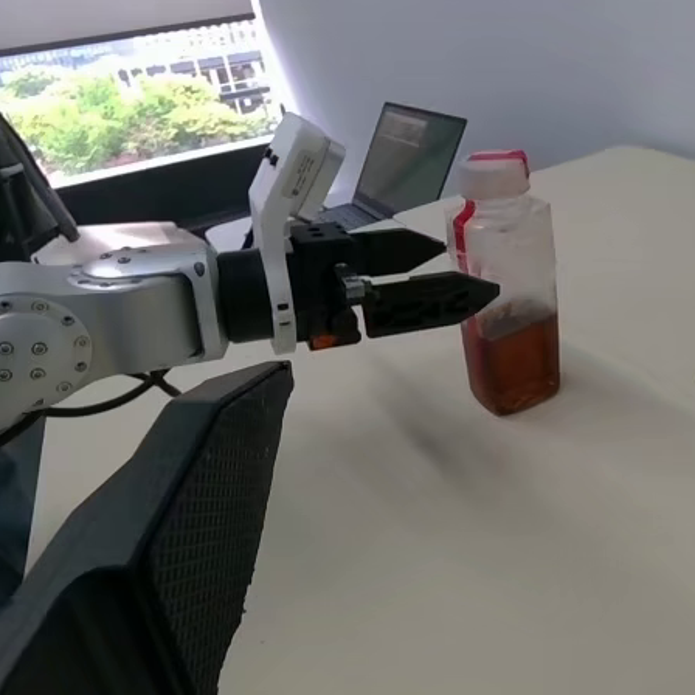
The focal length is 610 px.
the cap @ column 497, row 174 aperture needed = 3.9 cm
the cap @ column 497, row 174 camera depth = 34.2 cm
distance between the bottle @ column 500, row 236 and the cap @ column 497, row 174 = 3.5 cm
